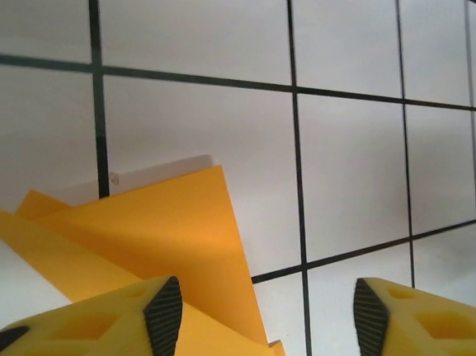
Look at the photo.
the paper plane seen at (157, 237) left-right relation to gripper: Left
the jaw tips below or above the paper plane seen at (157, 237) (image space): Below
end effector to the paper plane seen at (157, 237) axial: 2 inches
